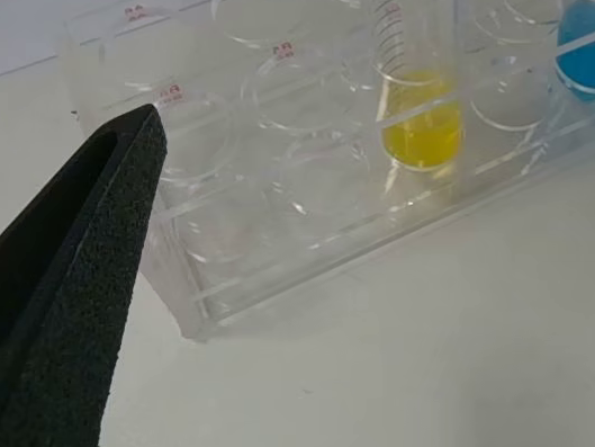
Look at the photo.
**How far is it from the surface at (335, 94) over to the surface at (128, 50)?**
Just about 9 cm.

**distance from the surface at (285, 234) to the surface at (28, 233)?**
About 18 cm.

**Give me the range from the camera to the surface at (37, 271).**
The depth is 9 cm.

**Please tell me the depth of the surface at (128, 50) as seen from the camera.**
About 32 cm.

